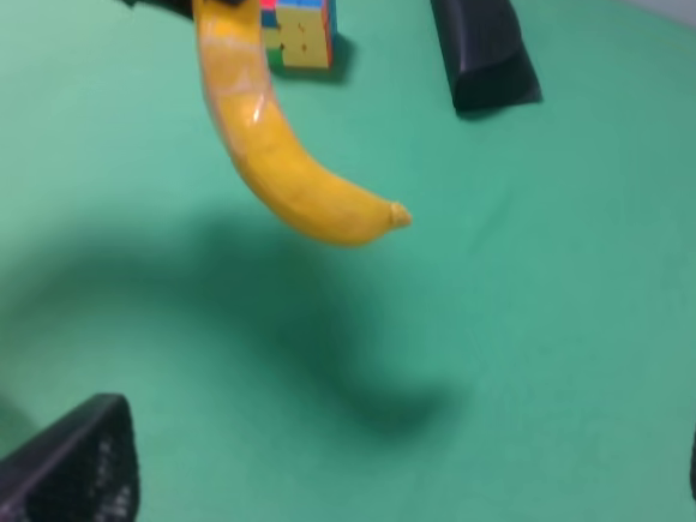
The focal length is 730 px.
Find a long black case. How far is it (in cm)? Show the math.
Pixel: (480, 37)
Opposite edges: (438, 38), (518, 20)
Span in pixels = √((518 - 438)² + (38 - 20)²) = 82 px
True span ≈ 6.5 cm
Depth = focal length · true span / span in pixels = 730 · 6.5 / 82 = 57.9 cm
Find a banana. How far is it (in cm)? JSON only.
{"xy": [270, 150], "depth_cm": 34.3}
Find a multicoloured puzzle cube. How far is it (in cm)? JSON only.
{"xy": [299, 18], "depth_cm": 58.0}
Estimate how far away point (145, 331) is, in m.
0.439
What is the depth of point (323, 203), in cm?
34.4
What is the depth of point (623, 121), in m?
0.563
